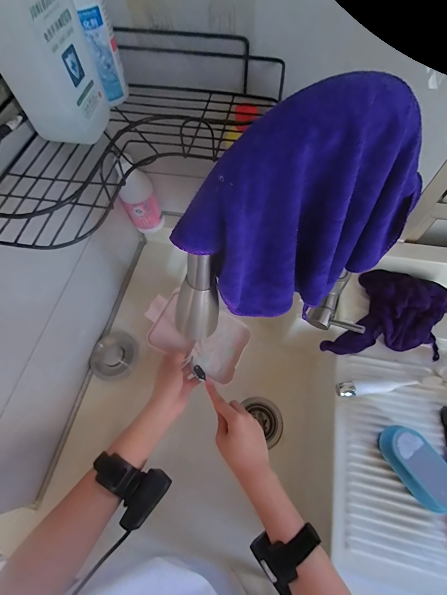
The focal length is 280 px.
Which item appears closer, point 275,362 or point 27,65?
point 27,65

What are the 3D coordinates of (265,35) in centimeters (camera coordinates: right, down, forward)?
(4.6, -28.8, 31.0)

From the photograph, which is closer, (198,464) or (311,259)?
(311,259)

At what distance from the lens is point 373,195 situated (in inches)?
9.74

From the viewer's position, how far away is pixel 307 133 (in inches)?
6.63

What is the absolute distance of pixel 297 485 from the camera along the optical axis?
55.5 cm

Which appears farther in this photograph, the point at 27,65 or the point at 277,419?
the point at 277,419

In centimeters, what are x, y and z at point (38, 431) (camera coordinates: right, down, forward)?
(-27.0, 19.6, 41.2)

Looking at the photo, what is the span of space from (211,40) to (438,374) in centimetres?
60.1

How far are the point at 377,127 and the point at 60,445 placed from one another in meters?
0.58

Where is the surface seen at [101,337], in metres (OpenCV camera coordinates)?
(-0.228, 0.074, 0.528)

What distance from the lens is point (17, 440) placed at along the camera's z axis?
14.79 inches

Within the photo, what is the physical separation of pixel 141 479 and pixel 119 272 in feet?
1.21

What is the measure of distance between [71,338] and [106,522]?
0.25 m

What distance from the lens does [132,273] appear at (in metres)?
0.60

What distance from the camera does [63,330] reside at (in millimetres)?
427

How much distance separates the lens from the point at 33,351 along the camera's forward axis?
0.38 metres

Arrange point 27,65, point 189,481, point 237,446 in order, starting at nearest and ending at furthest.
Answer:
1. point 27,65
2. point 237,446
3. point 189,481

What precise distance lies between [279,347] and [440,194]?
440 millimetres

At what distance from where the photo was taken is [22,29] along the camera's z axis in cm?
23.0

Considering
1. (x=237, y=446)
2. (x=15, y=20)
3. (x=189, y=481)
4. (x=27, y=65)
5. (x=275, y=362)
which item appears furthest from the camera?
(x=275, y=362)

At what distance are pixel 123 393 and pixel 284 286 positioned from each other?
1.227 feet

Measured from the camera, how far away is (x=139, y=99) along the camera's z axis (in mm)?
362
